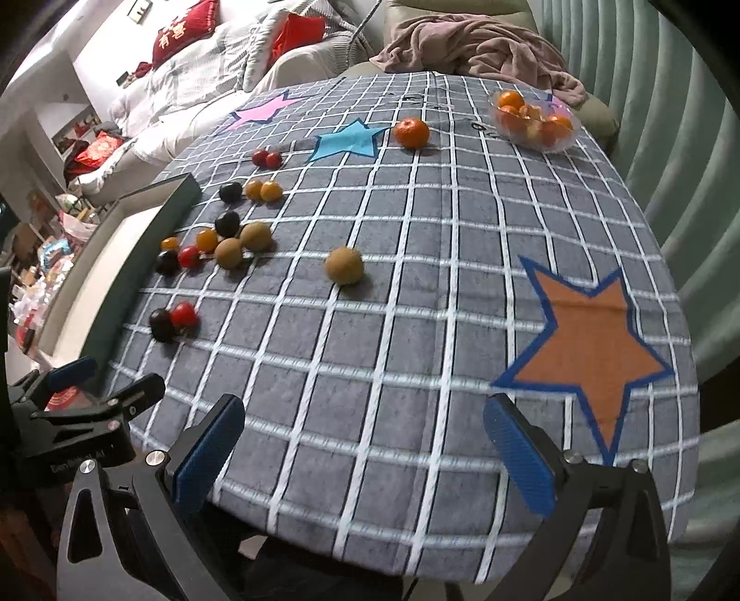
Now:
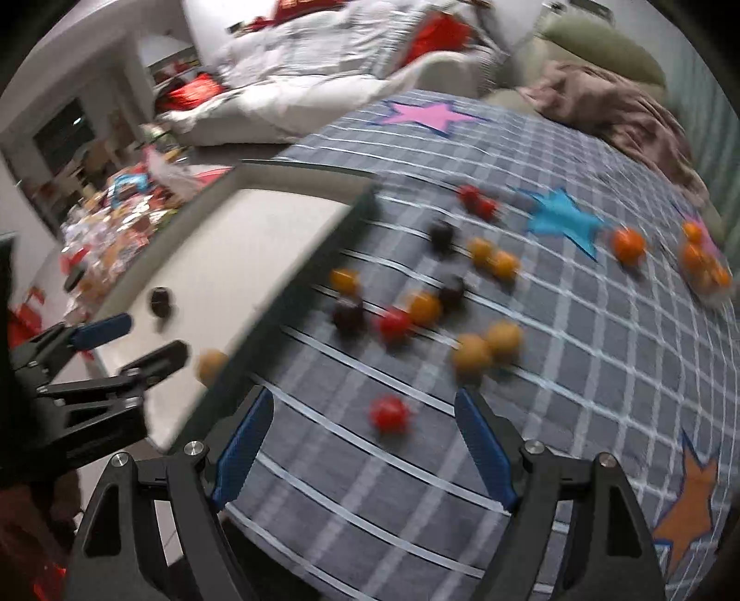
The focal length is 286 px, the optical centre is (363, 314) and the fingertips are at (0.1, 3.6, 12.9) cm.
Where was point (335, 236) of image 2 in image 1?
[157, 221]
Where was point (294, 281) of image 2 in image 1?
[128, 259]
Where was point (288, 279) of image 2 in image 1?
[124, 260]
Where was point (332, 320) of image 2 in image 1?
[158, 271]
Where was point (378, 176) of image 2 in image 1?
[205, 173]
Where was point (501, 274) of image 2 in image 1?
[270, 198]
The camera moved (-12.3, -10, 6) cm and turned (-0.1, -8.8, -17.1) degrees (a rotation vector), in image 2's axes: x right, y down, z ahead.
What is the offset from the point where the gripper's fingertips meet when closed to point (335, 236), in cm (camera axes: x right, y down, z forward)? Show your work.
Match in image 1: (157, 221)
Lens distortion: too large to triangulate
Depth by eye ≈ 21.8 cm
Right of the camera ≈ -2.2 cm
Down from the camera ≈ -6.2 cm
Offset = (right, down, depth) - fingertips = (-2.2, -6.2, 21.8) - (0.1, 3.6, 12.9) = (-2.3, -9.8, 8.9) cm
If I closed now, would that point be between the fingertips? no
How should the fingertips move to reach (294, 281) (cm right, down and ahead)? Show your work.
Match in image 1: (128, 259)
Lens distortion: too large to triangulate
Depth by eye ≈ 19.2 cm
Right of the camera = (x - centre x) * depth / focal length = (294 - 363) * 19.2 / 286 = -4.6 cm
Down from the camera = (y - centre y) * depth / focal length = (281 - 314) * 19.2 / 286 = -2.2 cm
Offset = (right, down, depth) - fingertips = (-4.6, -2.2, 19.2) - (0.1, 3.6, 12.9) = (-4.7, -5.8, 6.3) cm
If I closed now, would that point be between the fingertips? no
